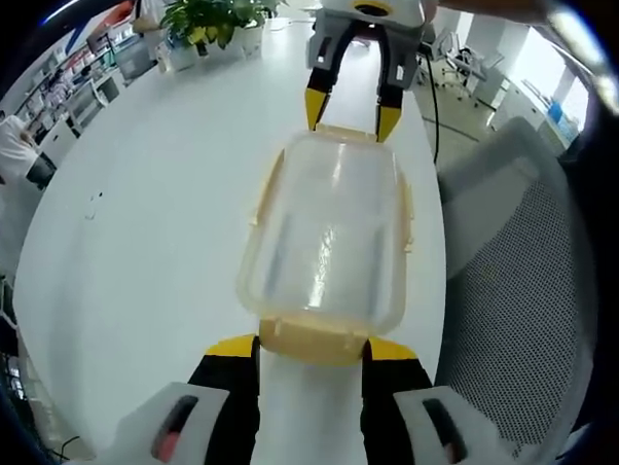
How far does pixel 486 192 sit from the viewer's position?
216 mm

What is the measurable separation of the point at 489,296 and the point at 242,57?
85.9cm

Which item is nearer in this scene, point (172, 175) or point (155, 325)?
point (155, 325)

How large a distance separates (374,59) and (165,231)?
75.6 centimetres

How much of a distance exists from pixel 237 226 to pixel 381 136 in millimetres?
187

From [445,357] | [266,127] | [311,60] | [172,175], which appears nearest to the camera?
[311,60]

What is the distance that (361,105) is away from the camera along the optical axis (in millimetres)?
366

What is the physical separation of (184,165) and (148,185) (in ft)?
0.24

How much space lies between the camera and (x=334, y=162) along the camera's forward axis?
228mm

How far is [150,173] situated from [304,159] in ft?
0.91

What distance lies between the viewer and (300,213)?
0.21m

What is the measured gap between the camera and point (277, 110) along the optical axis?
352 mm

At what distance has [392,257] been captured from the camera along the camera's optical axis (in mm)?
201

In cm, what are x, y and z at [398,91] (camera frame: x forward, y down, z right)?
(15.7, -13.0, 8.1)

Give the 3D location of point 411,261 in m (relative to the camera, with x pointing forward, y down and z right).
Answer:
(0.229, 0.033, 0.117)

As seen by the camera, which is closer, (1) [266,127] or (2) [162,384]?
(2) [162,384]

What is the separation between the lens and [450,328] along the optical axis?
0.21 metres

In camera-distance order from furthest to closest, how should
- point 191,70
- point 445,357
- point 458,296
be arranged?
1. point 191,70
2. point 458,296
3. point 445,357

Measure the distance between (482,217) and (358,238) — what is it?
0.602 feet

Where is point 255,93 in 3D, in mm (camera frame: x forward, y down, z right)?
(389, -300, -117)

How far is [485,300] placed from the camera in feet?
0.60

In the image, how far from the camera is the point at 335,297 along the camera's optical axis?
0.18 meters
